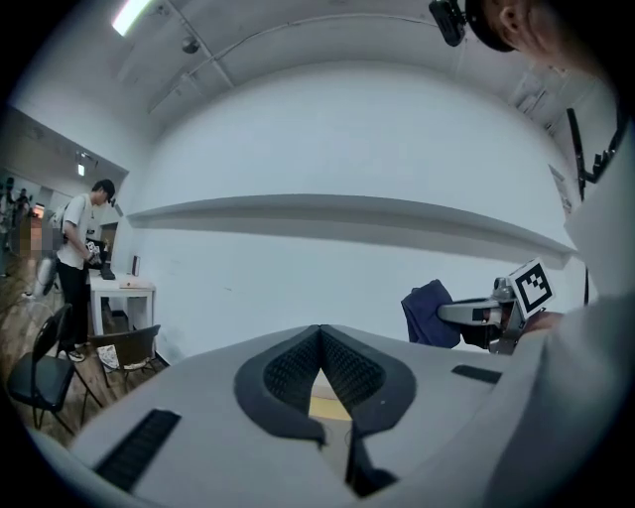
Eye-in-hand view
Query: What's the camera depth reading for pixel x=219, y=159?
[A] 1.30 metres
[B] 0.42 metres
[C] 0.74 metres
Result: [C]
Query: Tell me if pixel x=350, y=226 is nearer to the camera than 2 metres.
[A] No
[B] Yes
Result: [B]
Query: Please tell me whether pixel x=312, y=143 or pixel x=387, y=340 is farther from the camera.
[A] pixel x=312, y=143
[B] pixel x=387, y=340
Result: [A]
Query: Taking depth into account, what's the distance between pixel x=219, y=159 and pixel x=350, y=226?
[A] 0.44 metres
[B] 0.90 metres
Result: [B]
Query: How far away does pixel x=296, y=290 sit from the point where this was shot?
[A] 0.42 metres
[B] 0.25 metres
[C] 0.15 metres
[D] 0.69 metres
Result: [D]
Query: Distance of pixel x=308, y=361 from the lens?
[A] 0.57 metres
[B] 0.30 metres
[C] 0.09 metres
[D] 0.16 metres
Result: [C]
